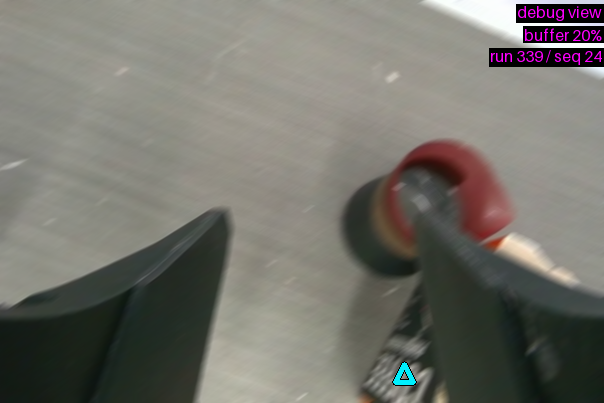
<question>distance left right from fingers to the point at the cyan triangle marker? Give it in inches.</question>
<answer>With respect to the gripper tips, the lateral displacement of the point at the cyan triangle marker is 2.2 in to the right.</answer>
